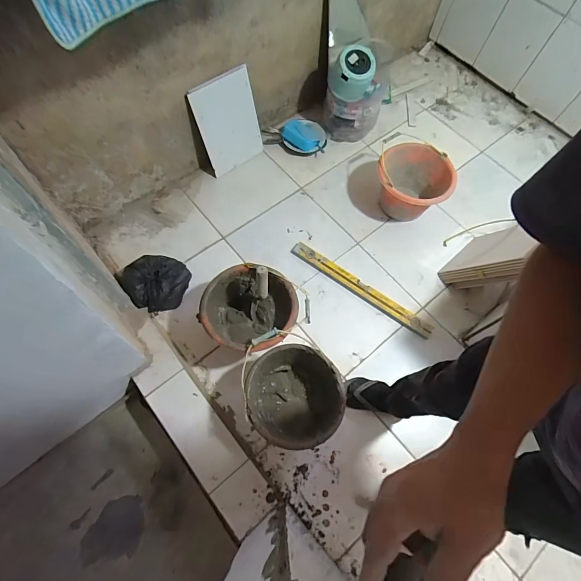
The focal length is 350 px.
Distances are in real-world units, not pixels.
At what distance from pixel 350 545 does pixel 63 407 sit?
0.948m

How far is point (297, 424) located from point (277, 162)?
1.107m

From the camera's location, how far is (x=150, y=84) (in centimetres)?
113.6

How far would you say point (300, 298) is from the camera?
42.87 inches

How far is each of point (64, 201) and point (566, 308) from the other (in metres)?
1.409

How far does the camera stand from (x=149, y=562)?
105.6 cm

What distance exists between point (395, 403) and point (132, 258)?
1.058 m

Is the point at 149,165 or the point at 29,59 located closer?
the point at 29,59

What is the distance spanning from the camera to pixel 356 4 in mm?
1459

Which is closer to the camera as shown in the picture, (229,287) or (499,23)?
(229,287)

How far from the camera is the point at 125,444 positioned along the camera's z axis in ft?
3.829

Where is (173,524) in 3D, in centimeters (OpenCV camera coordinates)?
(-36.9, 73.6, 110.2)

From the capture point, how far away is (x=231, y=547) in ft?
3.547

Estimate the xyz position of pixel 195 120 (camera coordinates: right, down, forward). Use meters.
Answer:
(-0.355, -0.635, 1.306)

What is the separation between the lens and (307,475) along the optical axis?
1.066 m

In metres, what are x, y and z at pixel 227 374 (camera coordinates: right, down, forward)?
(-0.213, 0.287, 1.195)

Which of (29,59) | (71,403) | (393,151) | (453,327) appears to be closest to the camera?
(29,59)

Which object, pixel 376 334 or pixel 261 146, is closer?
pixel 376 334

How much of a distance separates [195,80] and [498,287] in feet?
4.204

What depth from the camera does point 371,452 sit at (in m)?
1.095

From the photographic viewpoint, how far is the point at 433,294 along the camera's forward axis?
133.1 centimetres

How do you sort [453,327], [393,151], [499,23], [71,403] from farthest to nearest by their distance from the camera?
[499,23] → [393,151] → [453,327] → [71,403]

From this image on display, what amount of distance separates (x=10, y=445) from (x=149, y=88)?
1185mm
